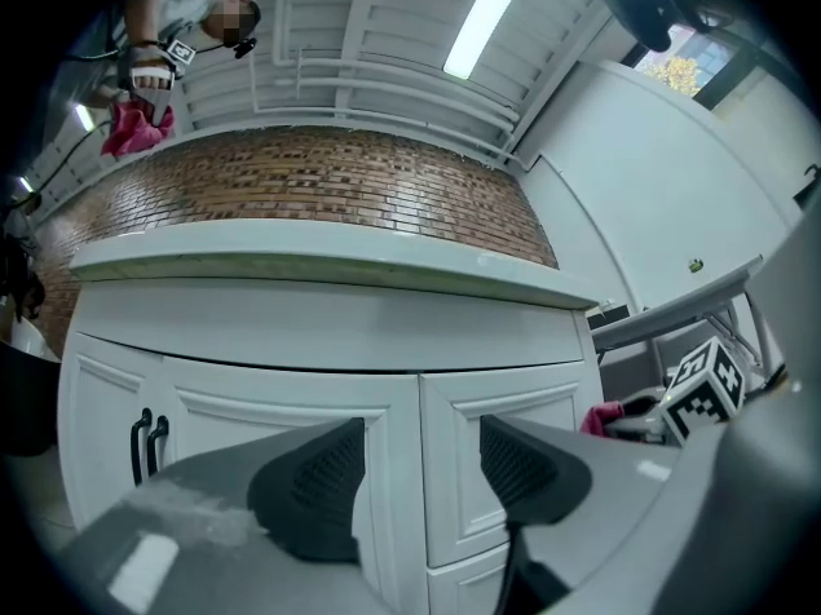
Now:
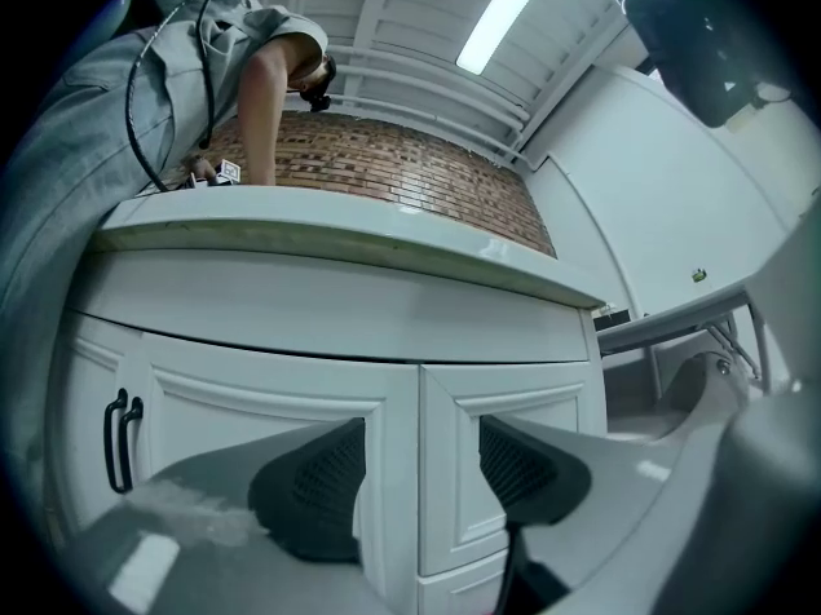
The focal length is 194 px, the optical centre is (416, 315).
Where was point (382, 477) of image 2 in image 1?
[389, 476]
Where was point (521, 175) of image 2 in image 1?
[515, 175]
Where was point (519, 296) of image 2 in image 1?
[511, 304]
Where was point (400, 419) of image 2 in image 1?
[403, 424]
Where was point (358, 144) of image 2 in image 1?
[352, 156]
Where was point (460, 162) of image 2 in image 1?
[454, 167]
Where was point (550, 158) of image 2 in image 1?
[542, 157]
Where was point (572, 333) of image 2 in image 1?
[566, 335]
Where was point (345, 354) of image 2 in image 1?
[352, 368]
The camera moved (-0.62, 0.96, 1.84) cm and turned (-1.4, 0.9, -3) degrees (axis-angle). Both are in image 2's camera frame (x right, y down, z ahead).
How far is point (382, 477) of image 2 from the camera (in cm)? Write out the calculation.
In image 1: (389, 476)
Lens distortion: too large to triangulate
Depth by eye ≈ 13.2 cm
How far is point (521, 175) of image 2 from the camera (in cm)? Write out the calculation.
In image 1: (515, 175)
Lens distortion: too large to triangulate
Depth by eye ≈ 159.3 cm
